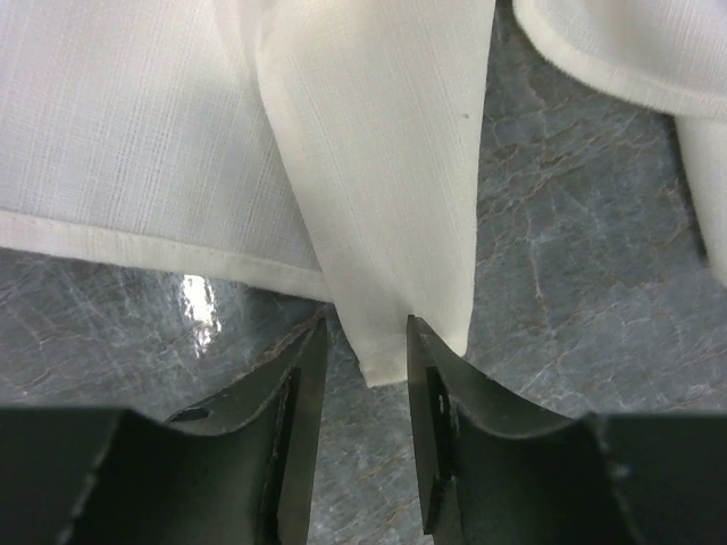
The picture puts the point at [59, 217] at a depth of 113 millimetres.
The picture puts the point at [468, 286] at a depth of 151 millimetres.
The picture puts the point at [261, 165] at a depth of 139 millimetres.
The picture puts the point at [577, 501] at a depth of 33 millimetres.
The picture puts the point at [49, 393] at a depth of 140 millimetres.
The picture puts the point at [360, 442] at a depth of 165 millimetres.
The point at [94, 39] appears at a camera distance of 111 millimetres.
